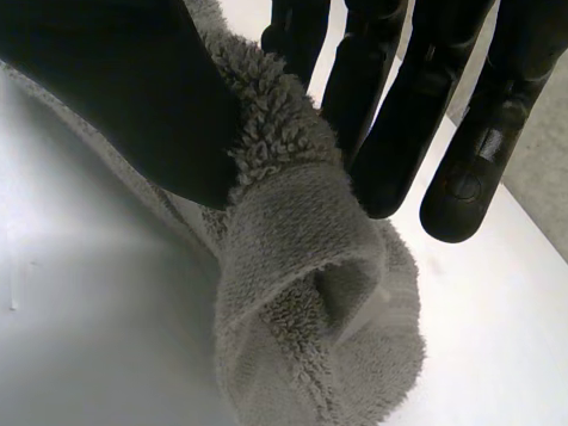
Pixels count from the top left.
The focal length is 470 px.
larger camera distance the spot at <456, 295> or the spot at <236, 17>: the spot at <236, 17>
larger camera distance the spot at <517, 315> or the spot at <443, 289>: the spot at <517, 315>
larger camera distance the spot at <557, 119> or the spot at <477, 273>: the spot at <557, 119>
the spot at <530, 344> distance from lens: 37 centimeters
